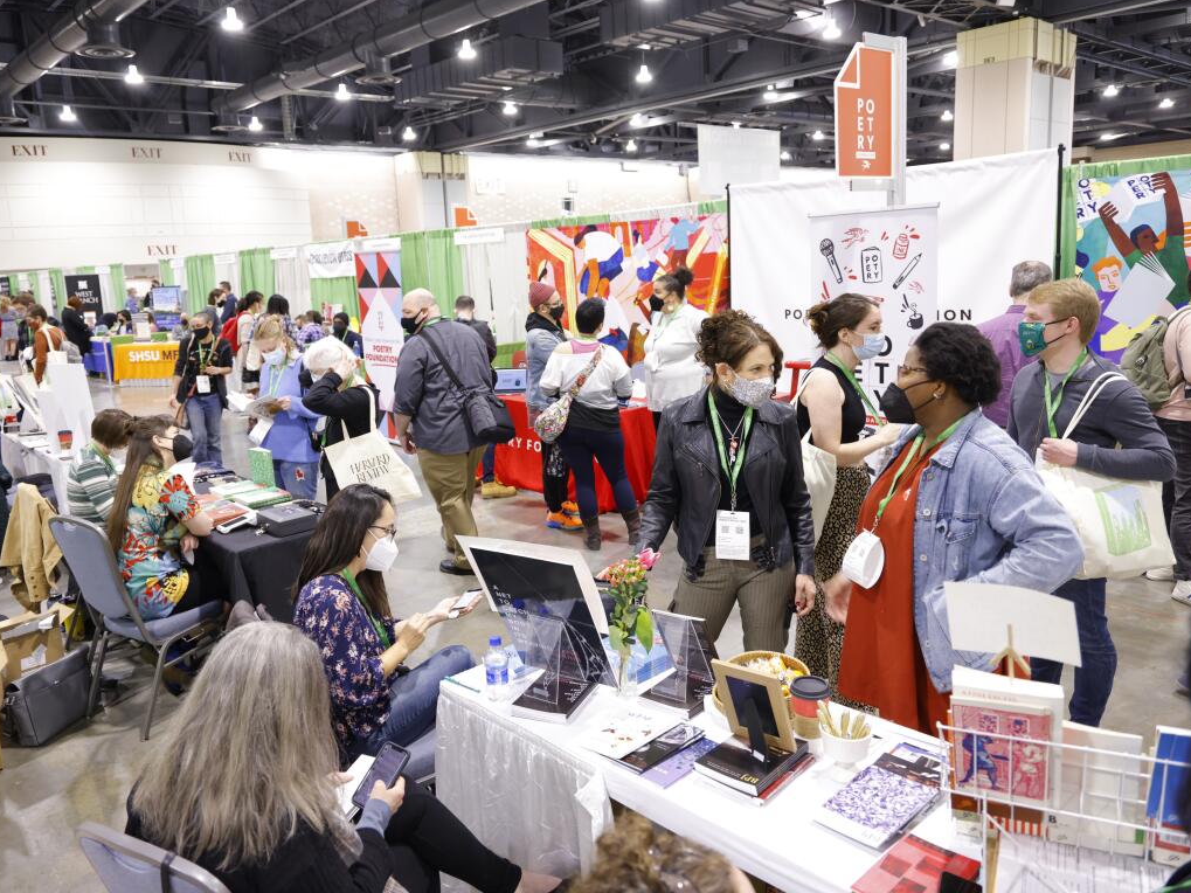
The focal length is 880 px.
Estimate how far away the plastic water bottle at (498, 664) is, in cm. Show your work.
Endpoints: (494, 636), (498, 701)
Physical size ~ 15.3 cm
Size in pixels = sqrt((498 - 494)**2 + (701 - 636)**2) = 65 px
Distance = focal length * physical size / size in pixels = 880 * 15.3 / 65 = 207.1 cm
